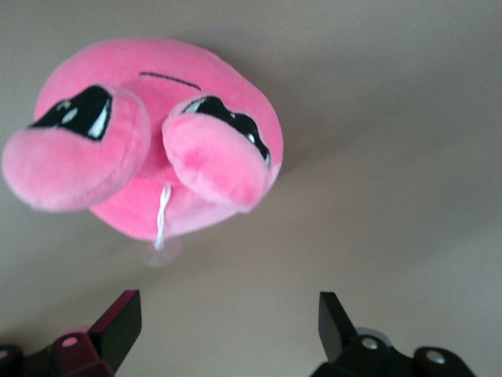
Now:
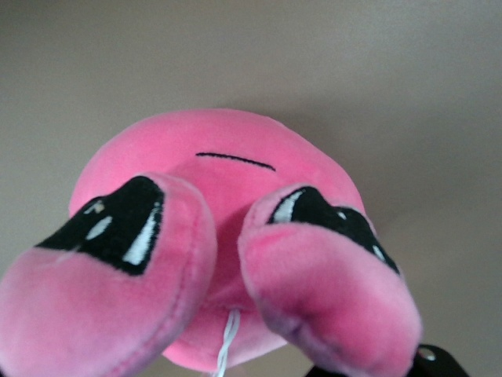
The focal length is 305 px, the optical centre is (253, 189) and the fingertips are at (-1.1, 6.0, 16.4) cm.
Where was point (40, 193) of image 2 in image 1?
[4, 103]
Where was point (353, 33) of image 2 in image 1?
out of view
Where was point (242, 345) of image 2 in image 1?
[175, 214]
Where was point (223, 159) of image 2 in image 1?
[160, 78]
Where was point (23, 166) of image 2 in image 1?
out of view
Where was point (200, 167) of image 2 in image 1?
[142, 83]
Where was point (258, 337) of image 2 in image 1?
[186, 208]
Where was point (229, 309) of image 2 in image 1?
[163, 184]
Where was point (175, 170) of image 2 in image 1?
[122, 85]
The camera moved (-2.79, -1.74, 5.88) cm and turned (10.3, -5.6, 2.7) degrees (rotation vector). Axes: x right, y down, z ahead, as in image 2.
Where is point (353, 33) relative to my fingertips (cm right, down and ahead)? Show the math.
Same point in image 1: out of view, so can't triangulate
Estimated depth: about 23.7 cm
Right of the camera: about 7.9 cm
Down from the camera: about -12.3 cm
Offset = (right, down, depth) - fingertips = (7.9, -12.3, 23.7) - (-1.1, 6.0, 16.4) = (9.0, -18.3, 7.3) cm
Would closing now pinch that exact spot? no
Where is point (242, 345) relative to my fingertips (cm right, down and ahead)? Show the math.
Same point in image 1: (175, 214)
Lens distortion: small
Without the rotation = (175, 214) rotated by (-10.3, 5.6, -2.7) degrees = (207, 273)
Parallax in y = 273 - 345 = -72 px
Pixels from centre = 273 - 189 = 84 px
Depth = (focal length * move down - pixels from centre * move ahead) / parallax = (305 * (-1.74) - 84 * 5.88) / (-72) = (-530.7 - 493.92) / (-72) = -1024.62 / (-72) = 14.2 cm
Right of the camera = (x - centre x) * depth / focal length = (242 - 253) * 14.2 / 305 = -0.5 cm
Down from the camera = (y - centre y) * depth / focal length = (345 - 189) * 14.2 / 305 = 7.3 cm
Offset = (right, down, depth) - fingertips = (-0.5, 7.3, 14.2) - (-1.1, 6.0, 16.4) = (0.6, 1.3, -2.2) cm
Would closing now pinch that exact spot? maybe
